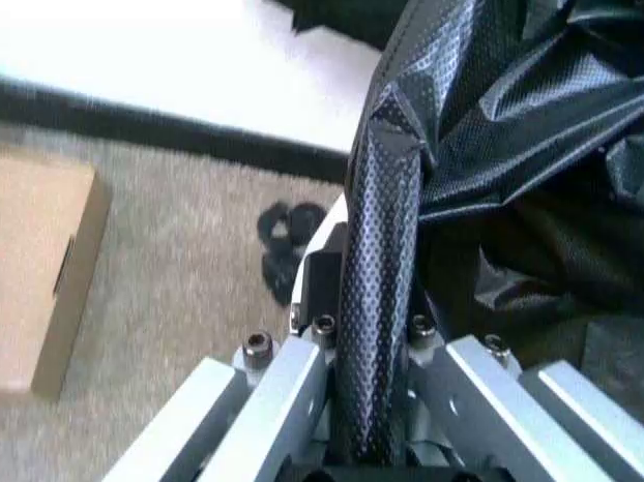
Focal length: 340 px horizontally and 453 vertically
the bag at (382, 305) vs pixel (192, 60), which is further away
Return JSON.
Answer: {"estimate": "pixel (192, 60)"}
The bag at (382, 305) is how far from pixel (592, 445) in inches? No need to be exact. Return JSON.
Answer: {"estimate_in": 2}
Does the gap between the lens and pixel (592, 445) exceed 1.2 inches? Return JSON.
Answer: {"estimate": true}
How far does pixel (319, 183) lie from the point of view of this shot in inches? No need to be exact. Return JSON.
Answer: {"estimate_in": 21}
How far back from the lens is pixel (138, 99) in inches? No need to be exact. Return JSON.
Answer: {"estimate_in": 16}
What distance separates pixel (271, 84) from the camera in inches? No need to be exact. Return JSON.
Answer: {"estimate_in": 16}
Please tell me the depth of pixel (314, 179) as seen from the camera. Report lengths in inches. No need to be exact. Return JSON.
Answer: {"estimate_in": 21}
